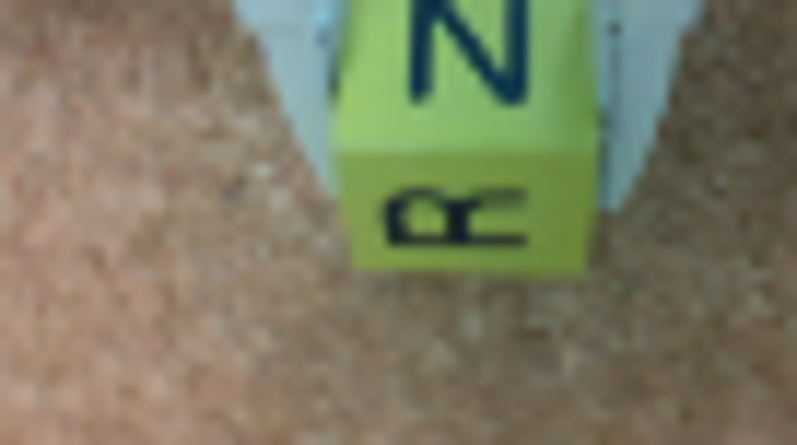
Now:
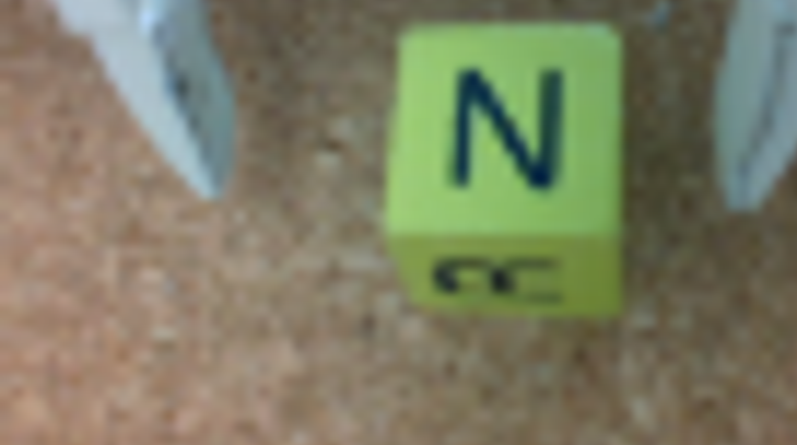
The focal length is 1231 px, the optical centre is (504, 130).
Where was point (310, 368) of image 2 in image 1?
[170, 213]
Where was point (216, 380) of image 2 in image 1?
[76, 204]
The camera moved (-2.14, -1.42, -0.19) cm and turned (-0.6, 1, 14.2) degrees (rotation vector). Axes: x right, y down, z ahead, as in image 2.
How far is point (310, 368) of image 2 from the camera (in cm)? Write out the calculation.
In image 1: (170, 213)
Lens distortion: small
Without the rotation = (170, 213) rotated by (0.6, -1, -14.2) degrees = (177, 283)
Parallax in x = 177 - 310 = -133 px
Pixels from centre = 177 - 504 = -327 px
Depth = (focal length * move right - pixels from centre * move ahead) / parallax = (1231 * (-2.14) - (-327) * (-0.19)) / (-133) = (-2634.34 - 62.13) / (-133) = -2696.47 / (-133) = 20.3 cm
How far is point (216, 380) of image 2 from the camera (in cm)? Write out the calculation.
In image 1: (76, 204)
Lens distortion: small
Without the rotation = (76, 204) rotated by (0.6, -1, -14.2) degrees = (82, 297)
Parallax in x = 82 - 216 = -134 px
Pixels from centre = 82 - 504 = -422 px
Depth = (focal length * move right - pixels from centre * move ahead) / parallax = (1231 * (-2.14) - (-422) * (-0.19)) / (-134) = (-2634.34 - 80.18) / (-134) = -2714.52 / (-134) = 20.3 cm
